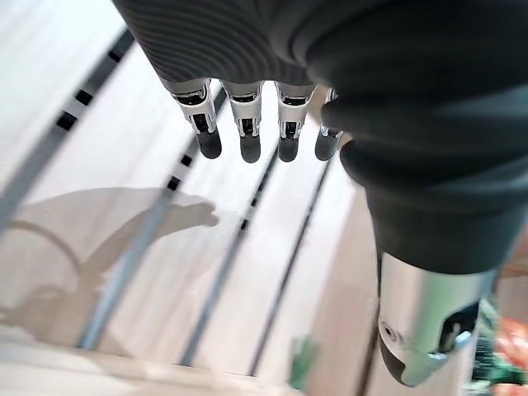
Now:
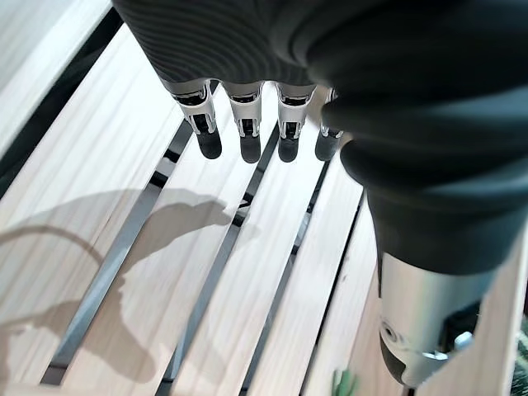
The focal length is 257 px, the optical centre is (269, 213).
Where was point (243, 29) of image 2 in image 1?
on the gripper
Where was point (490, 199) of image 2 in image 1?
on the gripper
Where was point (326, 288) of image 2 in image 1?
[286, 252]
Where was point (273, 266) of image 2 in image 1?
[227, 220]
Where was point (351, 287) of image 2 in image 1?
[312, 253]
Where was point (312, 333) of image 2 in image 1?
[269, 296]
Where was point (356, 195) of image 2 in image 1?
hidden
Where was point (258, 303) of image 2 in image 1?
[209, 258]
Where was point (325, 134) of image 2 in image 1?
on the gripper
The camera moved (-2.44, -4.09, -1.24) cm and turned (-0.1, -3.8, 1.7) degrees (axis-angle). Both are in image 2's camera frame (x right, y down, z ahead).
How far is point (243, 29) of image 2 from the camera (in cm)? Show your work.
Match in image 1: it moves with the camera, so can't triangulate
Depth ≈ 6.2 cm
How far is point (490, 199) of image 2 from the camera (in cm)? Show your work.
Match in image 1: it moves with the camera, so can't triangulate
Depth ≈ 4.5 cm
